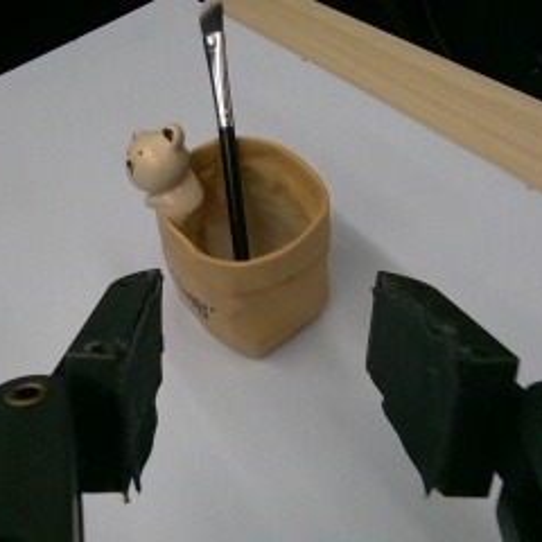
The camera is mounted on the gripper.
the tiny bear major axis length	4 cm
